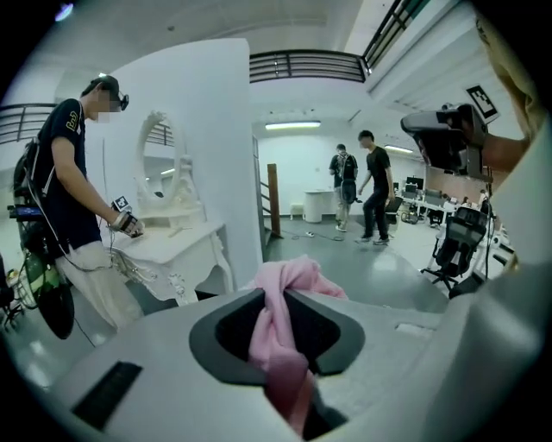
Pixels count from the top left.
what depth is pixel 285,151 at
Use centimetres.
311.8
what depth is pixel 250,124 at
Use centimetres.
67.7
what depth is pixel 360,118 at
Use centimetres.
226.1
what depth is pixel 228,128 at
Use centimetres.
63.7
